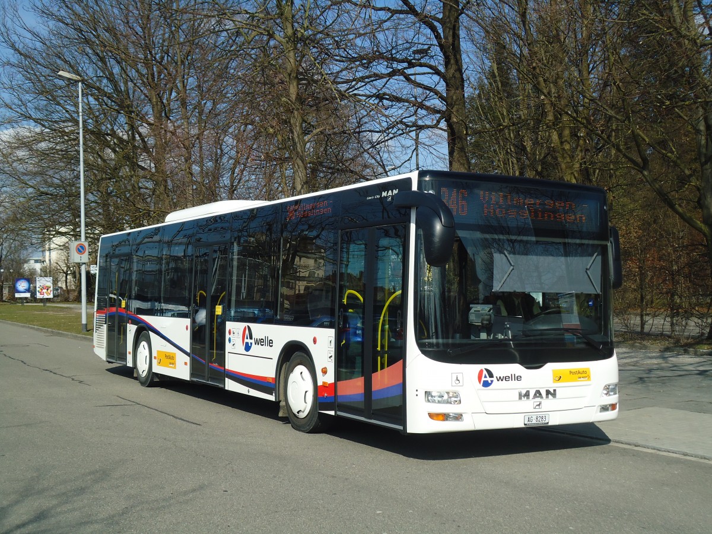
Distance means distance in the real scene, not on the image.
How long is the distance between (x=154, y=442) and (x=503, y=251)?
446 centimetres

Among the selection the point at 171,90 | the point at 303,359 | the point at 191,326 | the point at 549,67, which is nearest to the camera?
the point at 303,359

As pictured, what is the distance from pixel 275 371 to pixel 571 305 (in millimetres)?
3938

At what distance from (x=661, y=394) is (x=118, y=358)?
33.9ft

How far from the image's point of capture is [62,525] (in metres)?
5.27

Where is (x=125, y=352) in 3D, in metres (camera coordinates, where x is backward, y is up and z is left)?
(-14.77, -1.73, 4.65)

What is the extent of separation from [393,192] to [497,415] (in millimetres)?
2552

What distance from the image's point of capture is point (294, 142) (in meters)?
16.9

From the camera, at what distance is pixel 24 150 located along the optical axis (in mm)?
28688

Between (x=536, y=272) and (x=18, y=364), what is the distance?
45.2 feet

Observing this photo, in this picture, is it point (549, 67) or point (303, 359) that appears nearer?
point (303, 359)

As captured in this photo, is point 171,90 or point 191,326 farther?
point 171,90

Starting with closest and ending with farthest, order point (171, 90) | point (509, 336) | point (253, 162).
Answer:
point (509, 336), point (253, 162), point (171, 90)

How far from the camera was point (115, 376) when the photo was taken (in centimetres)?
1555

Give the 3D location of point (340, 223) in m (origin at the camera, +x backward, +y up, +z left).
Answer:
(-8.69, 0.52, 0.18)

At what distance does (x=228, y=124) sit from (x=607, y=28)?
27.9ft

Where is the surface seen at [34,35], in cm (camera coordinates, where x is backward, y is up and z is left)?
(-2881, 911, 1263)

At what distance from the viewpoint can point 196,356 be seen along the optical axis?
11828 mm

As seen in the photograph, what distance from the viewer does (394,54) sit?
1666 centimetres

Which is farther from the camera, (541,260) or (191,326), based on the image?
(191,326)

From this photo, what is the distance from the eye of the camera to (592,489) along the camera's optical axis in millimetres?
6422

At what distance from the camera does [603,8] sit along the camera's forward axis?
1413cm

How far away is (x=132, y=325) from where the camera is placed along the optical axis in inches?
571
